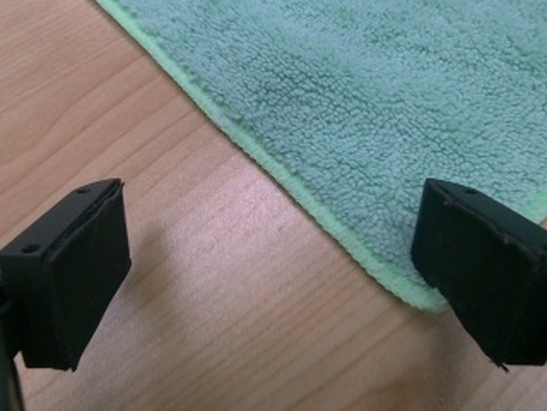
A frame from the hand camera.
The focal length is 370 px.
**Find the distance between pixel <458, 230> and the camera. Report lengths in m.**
0.081 m

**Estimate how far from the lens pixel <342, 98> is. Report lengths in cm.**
12.5 cm

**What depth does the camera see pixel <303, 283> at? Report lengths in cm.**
10.5 cm

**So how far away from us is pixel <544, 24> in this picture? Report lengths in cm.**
13.5 cm

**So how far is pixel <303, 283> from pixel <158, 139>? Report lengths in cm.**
6.5 cm

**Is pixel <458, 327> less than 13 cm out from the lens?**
yes

